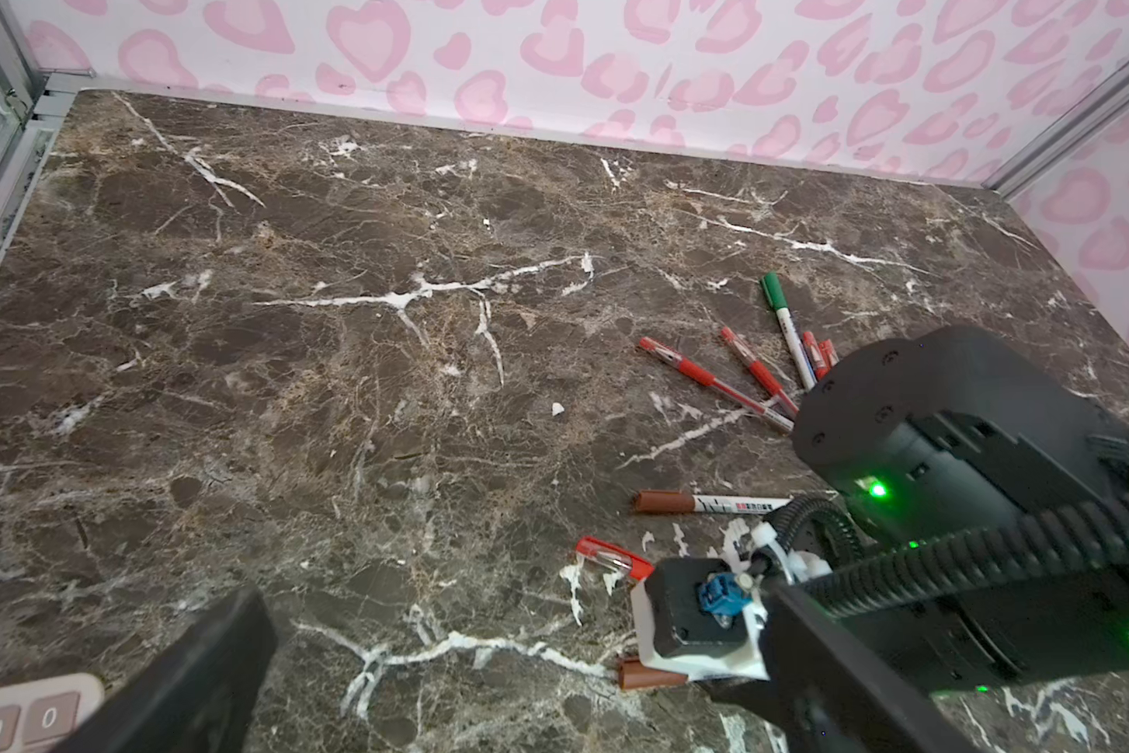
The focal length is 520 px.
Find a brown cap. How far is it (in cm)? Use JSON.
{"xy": [651, 502], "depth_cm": 35.6}
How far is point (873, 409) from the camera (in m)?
0.174
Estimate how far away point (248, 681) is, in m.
0.089
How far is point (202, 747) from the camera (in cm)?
7.9
